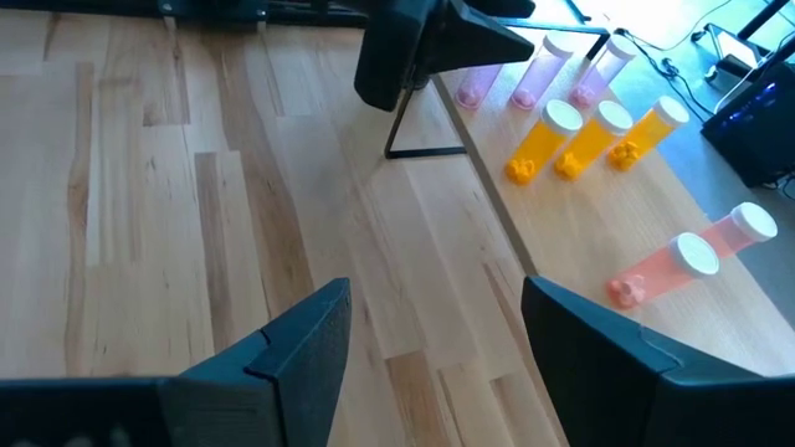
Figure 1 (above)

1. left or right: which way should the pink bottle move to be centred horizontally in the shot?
left
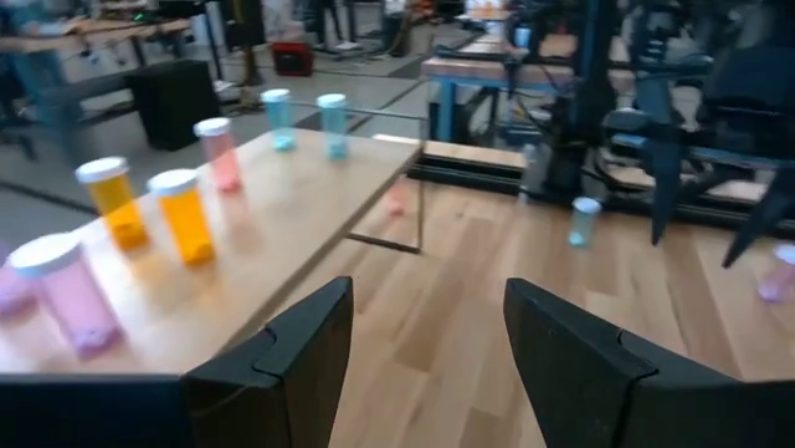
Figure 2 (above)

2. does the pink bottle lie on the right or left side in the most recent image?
left
